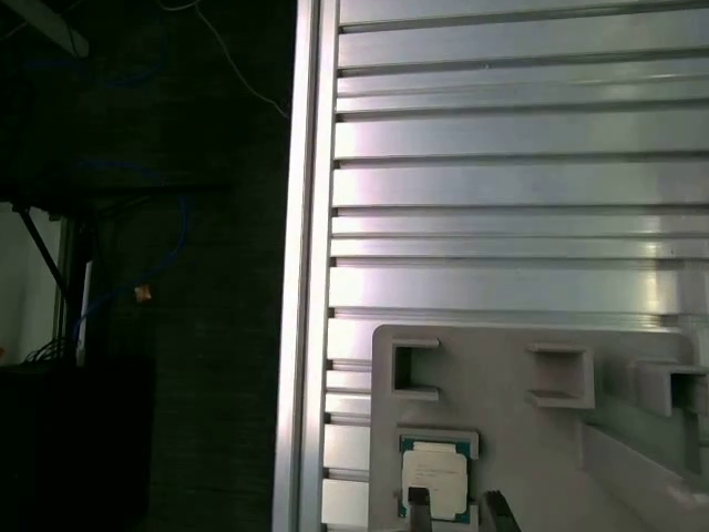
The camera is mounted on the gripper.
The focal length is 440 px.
Compared with point (193, 196), is the cpu at (437, 484) closer to the camera? Yes
Give me the depth of point (261, 151). About 1.205 m.
How far apart are the cpu at (437, 484) and point (163, 173) in real space, point to point? I'd say 1.191 m.
Give me the range from the camera to point (585, 24). Depth: 0.332 m.
Which is the more distant of point (552, 185) and point (260, 482)? Probably point (260, 482).
how far away is point (163, 173) from the camera in this shot 1.231 m, roughly.
